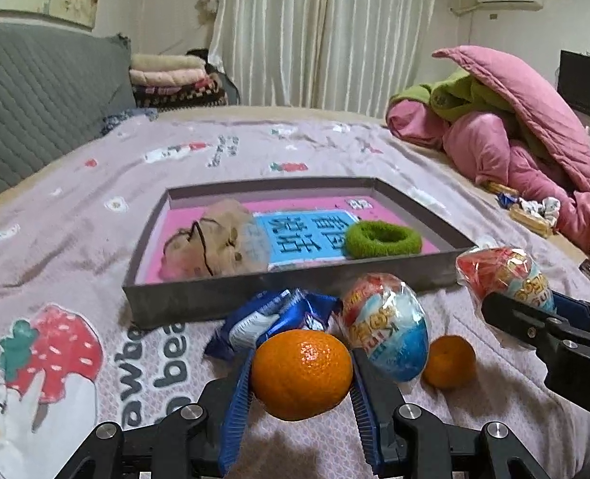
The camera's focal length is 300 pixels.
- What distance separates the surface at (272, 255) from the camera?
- 27.1 centimetres, roughly.
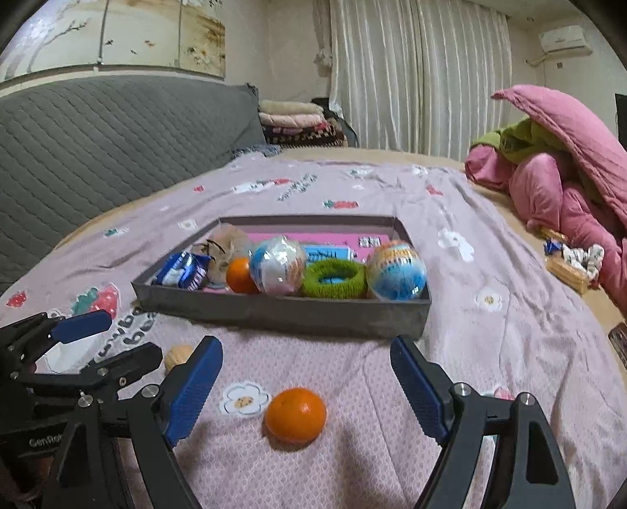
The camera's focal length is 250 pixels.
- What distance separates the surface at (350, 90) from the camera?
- 226.0 centimetres, roughly.
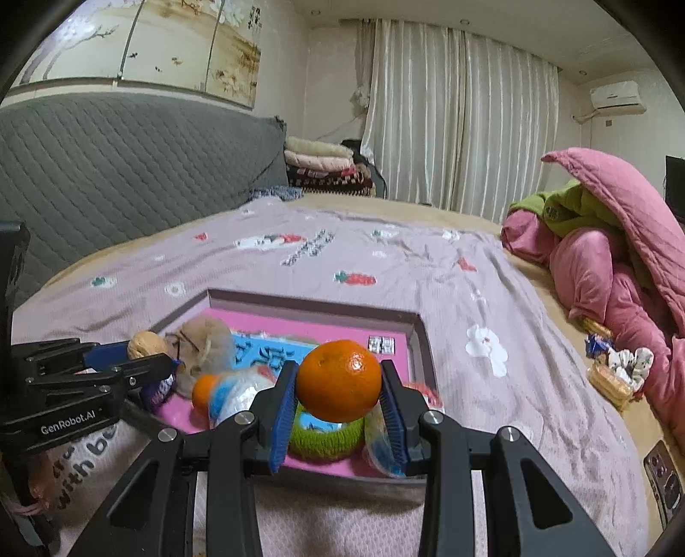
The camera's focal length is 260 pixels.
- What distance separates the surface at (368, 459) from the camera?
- 14.9 centimetres, roughly.
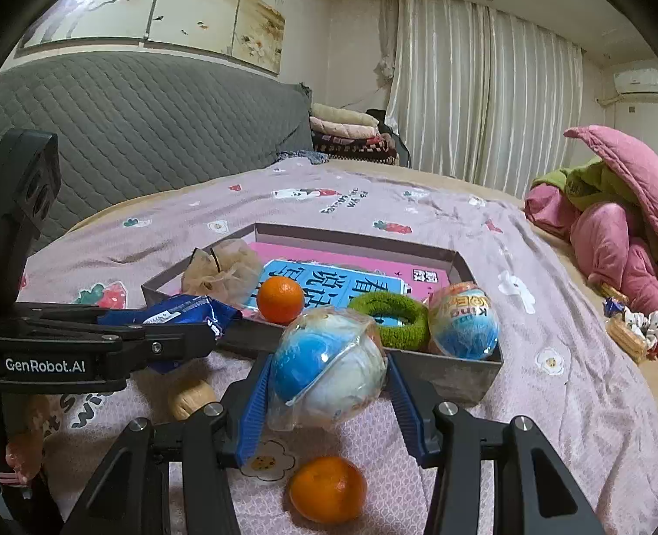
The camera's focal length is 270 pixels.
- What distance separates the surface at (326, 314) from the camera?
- 11.1 centimetres, roughly.
